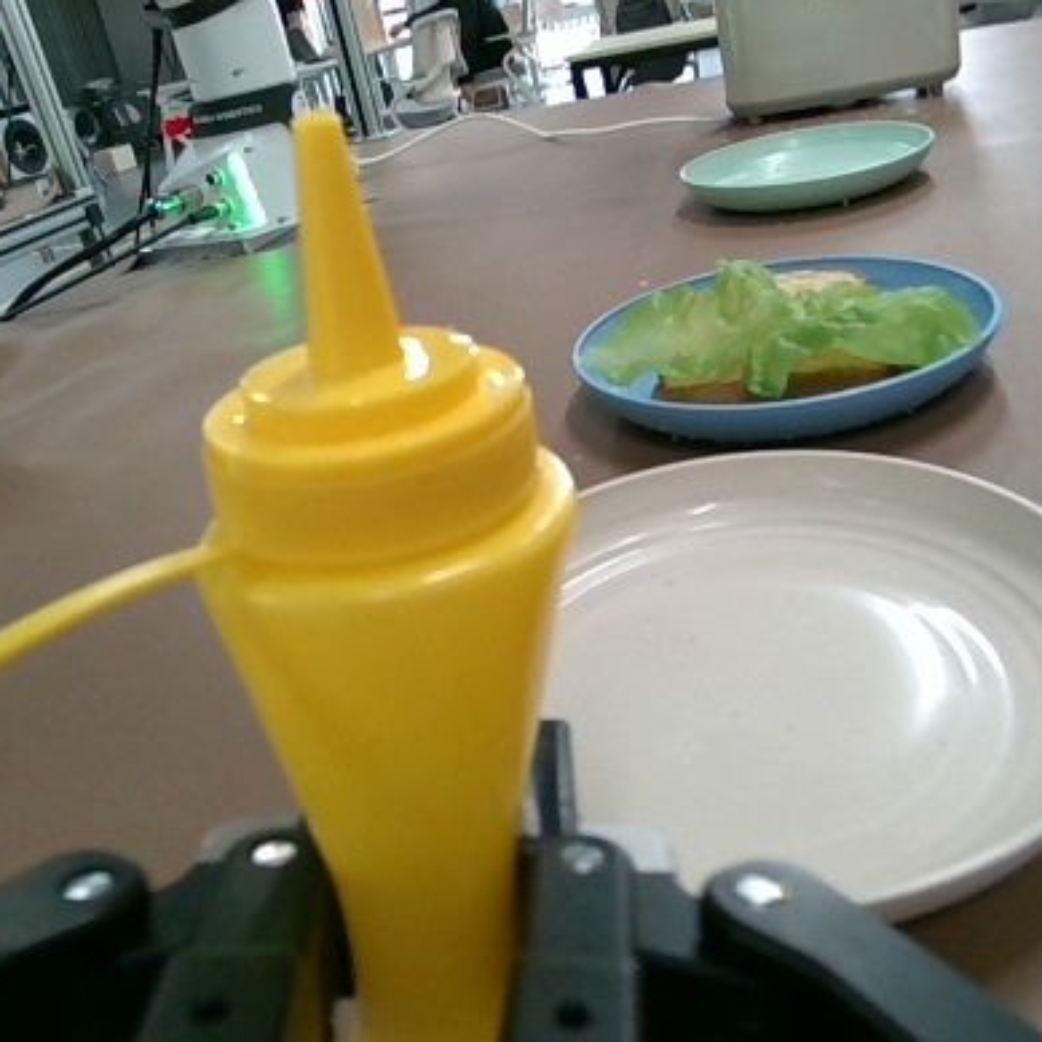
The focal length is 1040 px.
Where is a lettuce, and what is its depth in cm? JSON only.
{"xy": [751, 330], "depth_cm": 45.8}
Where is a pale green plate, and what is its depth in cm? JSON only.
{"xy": [871, 156], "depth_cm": 82.7}
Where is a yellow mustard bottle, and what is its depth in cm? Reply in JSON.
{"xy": [395, 507], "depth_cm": 10.2}
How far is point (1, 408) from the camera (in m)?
0.711
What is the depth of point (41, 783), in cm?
32.0
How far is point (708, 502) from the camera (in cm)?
36.9
